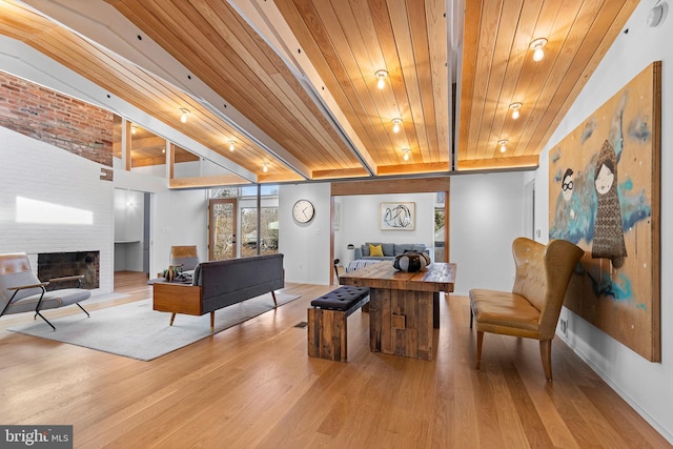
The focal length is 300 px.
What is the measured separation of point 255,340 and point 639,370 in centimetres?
306

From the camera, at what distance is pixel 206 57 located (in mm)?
2582

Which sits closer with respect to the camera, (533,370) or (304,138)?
(533,370)

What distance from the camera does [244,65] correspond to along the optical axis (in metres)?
2.64

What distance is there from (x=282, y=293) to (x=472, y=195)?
3.97 metres

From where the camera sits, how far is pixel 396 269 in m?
3.17

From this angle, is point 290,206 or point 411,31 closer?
point 411,31

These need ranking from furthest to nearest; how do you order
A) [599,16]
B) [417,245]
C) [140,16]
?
1. [417,245]
2. [140,16]
3. [599,16]

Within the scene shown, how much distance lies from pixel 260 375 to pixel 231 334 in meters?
1.10

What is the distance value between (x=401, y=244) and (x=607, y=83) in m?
6.41

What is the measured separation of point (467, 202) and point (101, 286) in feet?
22.6

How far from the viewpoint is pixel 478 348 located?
7.96 feet

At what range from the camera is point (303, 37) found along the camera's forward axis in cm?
220

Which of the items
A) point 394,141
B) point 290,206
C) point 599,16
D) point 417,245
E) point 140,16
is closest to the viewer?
point 599,16

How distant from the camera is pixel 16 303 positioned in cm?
321

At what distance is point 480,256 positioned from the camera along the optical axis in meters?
5.41

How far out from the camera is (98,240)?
17.6 ft

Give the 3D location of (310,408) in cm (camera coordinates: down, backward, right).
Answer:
(118, -189, -17)

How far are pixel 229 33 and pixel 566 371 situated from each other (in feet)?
12.5

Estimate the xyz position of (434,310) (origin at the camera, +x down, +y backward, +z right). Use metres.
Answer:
(1.04, -3.56, 1.19)

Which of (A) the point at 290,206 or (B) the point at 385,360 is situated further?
(A) the point at 290,206

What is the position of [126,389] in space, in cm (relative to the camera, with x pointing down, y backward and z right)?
(118, -212, -150)

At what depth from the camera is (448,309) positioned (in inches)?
175
